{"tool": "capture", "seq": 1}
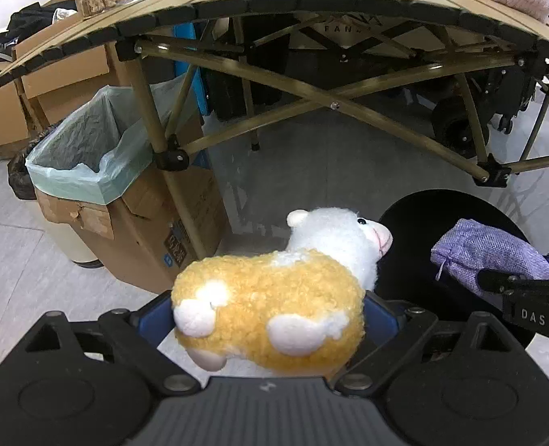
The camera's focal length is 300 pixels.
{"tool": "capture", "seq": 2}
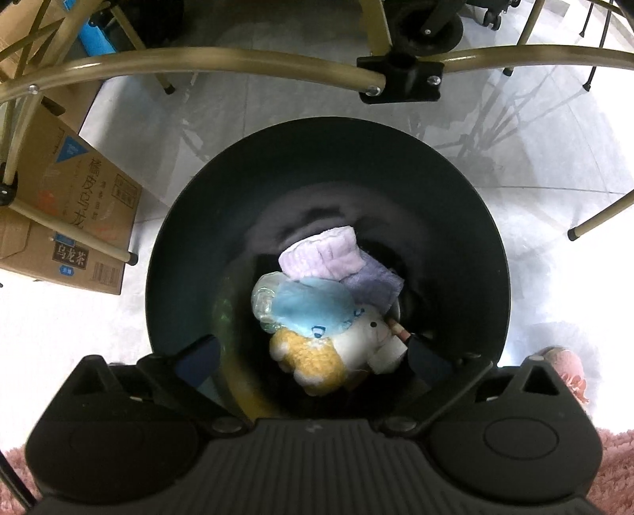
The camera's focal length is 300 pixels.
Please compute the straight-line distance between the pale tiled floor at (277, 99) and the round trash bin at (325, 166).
397 millimeters
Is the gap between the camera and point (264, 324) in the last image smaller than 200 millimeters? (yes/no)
no
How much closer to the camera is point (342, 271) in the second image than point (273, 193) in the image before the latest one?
391 millimeters
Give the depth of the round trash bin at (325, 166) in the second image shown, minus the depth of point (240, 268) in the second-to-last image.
100 millimeters
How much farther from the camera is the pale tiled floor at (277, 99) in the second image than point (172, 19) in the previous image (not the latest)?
369 millimeters
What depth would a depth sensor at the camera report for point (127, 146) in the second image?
540 millimeters
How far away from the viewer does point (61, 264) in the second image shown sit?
313 millimeters
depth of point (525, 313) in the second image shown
387 millimeters
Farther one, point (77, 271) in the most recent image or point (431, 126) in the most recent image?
point (431, 126) in the most recent image
